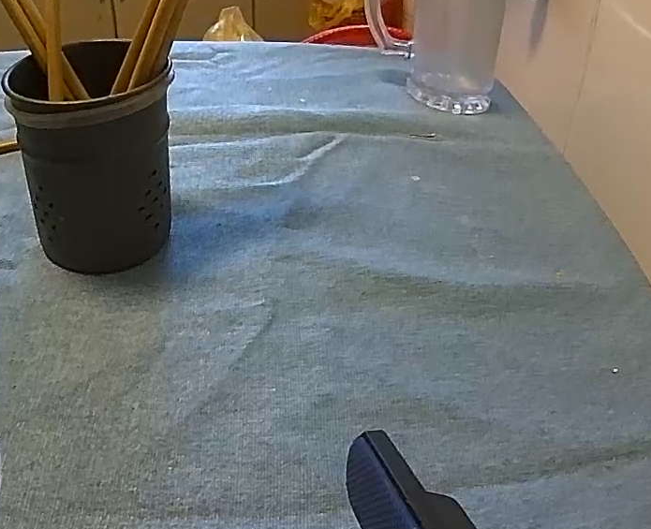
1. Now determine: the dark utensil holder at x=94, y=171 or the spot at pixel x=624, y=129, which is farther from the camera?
the spot at pixel x=624, y=129
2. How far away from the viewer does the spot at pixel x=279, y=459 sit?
21.3 cm
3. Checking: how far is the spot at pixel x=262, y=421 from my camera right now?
22.5 cm
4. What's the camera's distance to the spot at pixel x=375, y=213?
34.5 cm
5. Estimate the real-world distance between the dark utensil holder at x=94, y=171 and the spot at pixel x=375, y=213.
17.0 cm
